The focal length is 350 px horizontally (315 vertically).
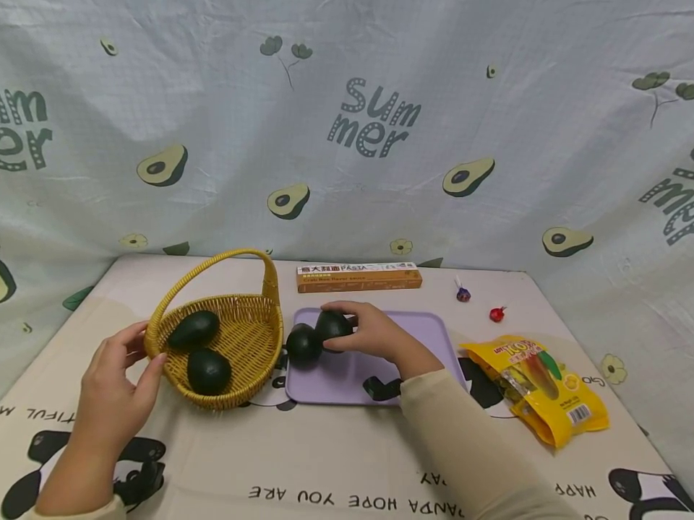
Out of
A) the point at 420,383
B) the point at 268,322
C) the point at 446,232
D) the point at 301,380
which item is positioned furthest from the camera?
the point at 446,232

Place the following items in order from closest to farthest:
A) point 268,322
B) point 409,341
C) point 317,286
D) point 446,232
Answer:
point 409,341
point 268,322
point 317,286
point 446,232

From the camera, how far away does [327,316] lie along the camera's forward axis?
581mm

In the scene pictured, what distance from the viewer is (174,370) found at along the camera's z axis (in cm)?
55.0

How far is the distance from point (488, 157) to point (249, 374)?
2.059 ft

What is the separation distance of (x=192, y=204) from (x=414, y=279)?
502mm

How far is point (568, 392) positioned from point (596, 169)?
0.428 metres

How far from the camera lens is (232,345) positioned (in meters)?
0.604

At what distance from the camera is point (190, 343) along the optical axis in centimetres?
57.2

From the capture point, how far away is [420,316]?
73.0 centimetres

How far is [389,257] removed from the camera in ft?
2.813

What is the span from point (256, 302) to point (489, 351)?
42.8cm

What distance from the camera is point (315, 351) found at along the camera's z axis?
0.576 metres

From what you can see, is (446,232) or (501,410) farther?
(446,232)

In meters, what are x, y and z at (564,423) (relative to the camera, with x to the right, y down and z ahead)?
(0.317, 0.266, 0.531)

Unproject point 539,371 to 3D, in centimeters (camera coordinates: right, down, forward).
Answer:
(31.0, 20.0, 58.5)

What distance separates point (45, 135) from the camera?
46.4cm

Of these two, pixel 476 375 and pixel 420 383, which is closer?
pixel 420 383

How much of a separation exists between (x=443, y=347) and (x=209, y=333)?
42.6 centimetres

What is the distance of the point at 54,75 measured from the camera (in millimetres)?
430

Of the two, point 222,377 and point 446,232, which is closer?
point 222,377

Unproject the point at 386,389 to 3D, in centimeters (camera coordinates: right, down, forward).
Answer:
(5.6, 20.5, 49.7)

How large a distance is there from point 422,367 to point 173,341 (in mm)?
407
